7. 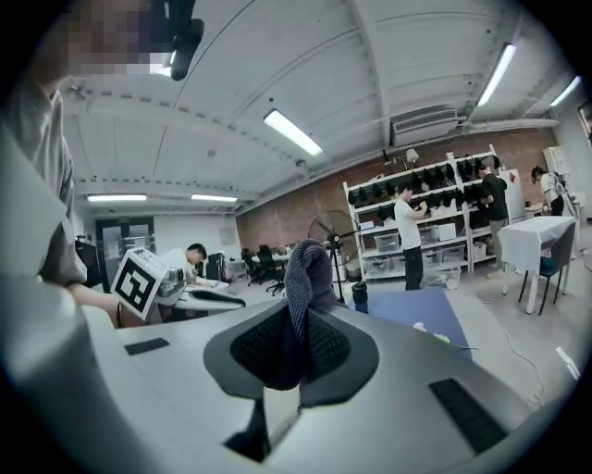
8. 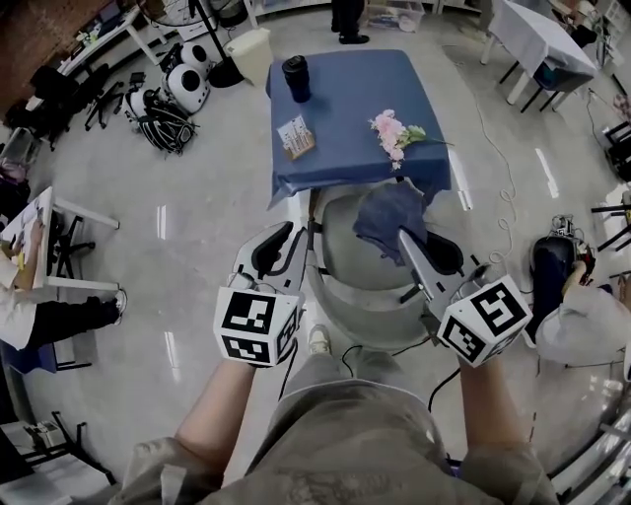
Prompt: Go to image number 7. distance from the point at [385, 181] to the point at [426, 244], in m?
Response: They're about 1.30 metres apart.

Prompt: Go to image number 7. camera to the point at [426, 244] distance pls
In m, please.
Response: Approximately 1.85 metres.

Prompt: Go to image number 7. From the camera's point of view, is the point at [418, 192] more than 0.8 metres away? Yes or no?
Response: Yes.

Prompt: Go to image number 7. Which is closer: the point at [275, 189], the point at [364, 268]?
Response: It looks like the point at [364, 268] is nearer.

